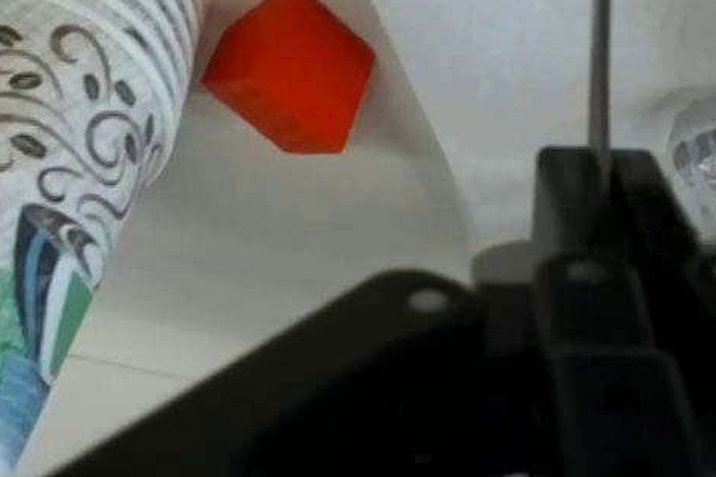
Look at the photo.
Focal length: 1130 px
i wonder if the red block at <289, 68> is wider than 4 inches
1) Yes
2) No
2
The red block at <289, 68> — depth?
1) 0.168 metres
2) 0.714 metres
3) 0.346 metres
3
